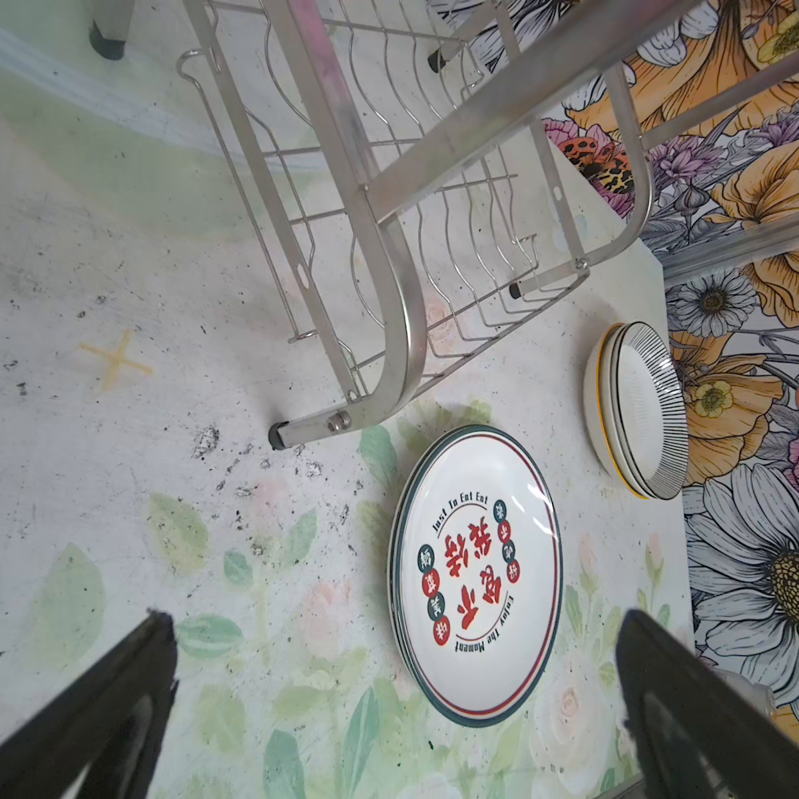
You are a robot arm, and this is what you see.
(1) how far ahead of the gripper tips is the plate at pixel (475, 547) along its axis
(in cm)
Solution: 20.4 cm
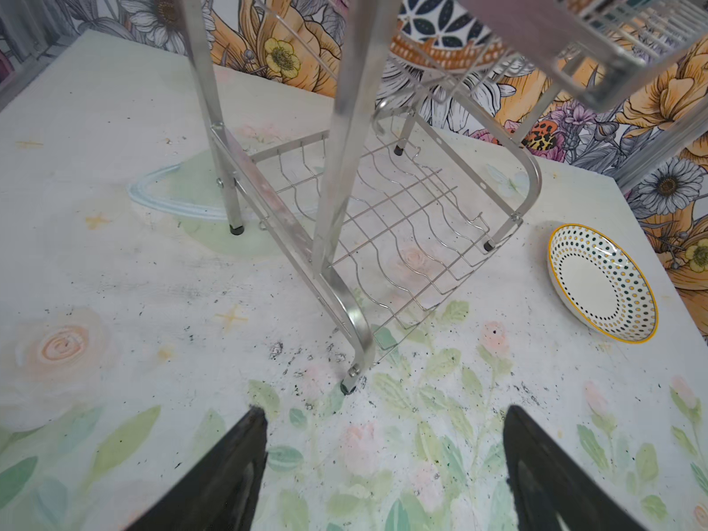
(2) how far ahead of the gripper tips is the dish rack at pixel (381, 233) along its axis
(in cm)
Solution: 34.6 cm
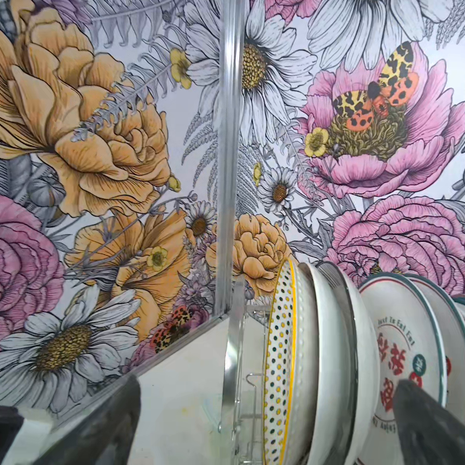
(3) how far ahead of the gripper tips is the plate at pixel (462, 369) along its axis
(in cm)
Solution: 8.5 cm
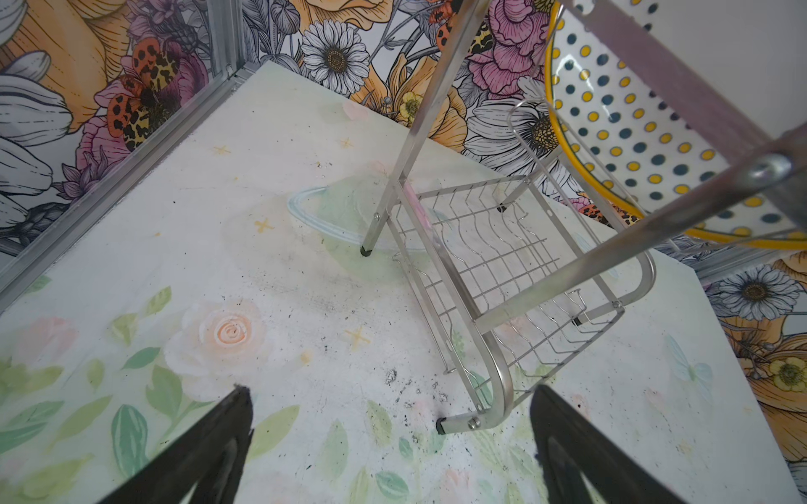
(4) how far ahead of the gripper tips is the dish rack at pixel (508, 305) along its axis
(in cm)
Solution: 9.8 cm
